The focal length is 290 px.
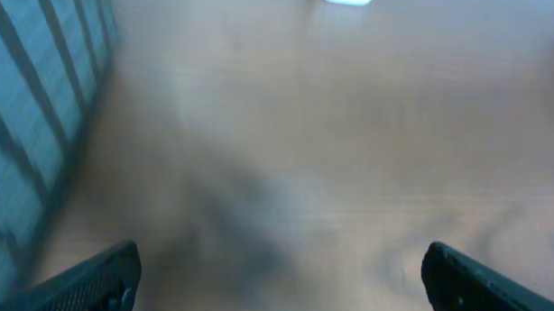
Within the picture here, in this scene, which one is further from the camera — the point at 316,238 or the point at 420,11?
the point at 420,11

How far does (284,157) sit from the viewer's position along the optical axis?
274 mm

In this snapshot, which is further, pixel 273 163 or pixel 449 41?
pixel 449 41

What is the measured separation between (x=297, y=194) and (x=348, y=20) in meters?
0.301

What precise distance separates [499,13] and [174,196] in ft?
2.131

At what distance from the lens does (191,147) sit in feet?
0.859

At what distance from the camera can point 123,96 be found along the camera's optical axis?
279 mm

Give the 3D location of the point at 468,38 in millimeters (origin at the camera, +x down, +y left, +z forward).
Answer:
(-188, -306, 461)

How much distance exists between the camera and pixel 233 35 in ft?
1.179

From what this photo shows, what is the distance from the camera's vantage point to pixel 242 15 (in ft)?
1.265

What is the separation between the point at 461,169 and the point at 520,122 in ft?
0.468

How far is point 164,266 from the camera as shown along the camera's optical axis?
205 mm

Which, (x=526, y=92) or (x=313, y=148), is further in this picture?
(x=526, y=92)

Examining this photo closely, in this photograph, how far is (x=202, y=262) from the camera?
21.1 cm

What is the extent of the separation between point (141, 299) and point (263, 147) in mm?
153

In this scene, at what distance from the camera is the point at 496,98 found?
38.7 centimetres

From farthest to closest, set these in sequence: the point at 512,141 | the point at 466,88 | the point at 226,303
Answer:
the point at 466,88, the point at 512,141, the point at 226,303

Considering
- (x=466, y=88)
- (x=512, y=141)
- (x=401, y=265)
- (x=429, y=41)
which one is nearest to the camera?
(x=401, y=265)

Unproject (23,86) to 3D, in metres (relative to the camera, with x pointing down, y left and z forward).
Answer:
(-0.037, 0.138, 0.158)

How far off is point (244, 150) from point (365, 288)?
153mm

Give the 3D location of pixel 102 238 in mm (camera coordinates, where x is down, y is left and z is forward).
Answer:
(59, 124, 208)

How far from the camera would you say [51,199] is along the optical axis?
20.1 centimetres
